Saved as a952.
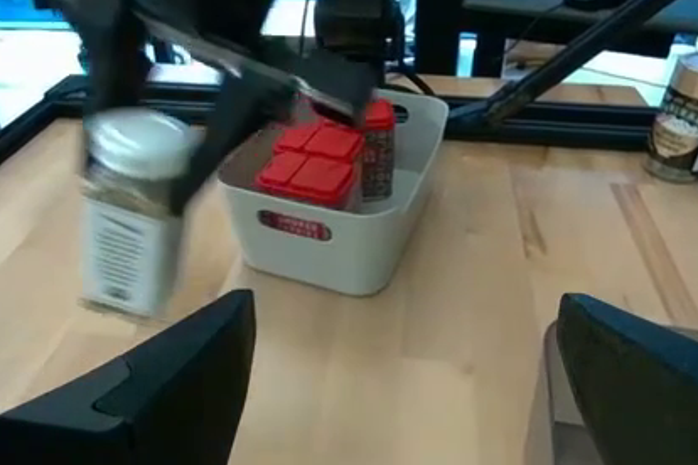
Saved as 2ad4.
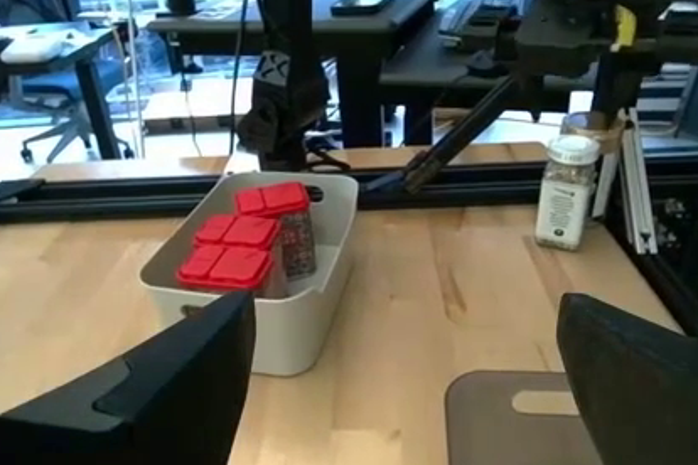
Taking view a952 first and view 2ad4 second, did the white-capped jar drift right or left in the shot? Right.
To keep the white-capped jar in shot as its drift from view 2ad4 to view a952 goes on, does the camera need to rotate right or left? Left.
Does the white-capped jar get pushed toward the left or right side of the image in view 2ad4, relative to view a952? Right.
